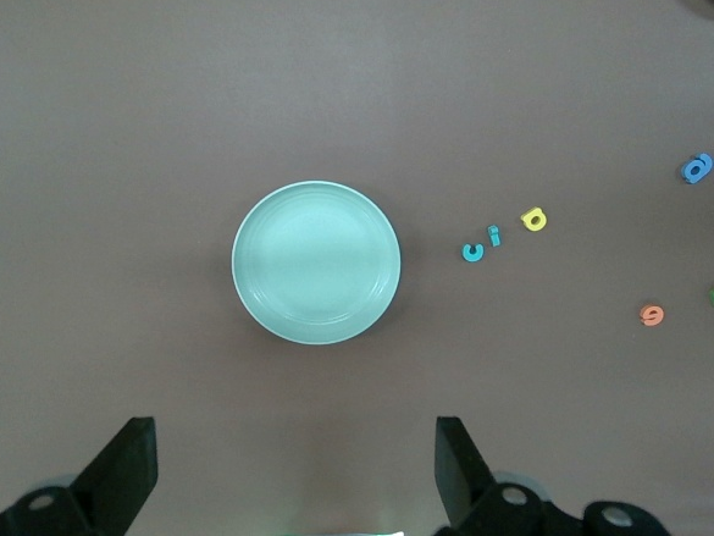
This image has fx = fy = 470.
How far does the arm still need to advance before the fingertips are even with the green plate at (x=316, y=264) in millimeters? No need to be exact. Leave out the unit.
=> 414
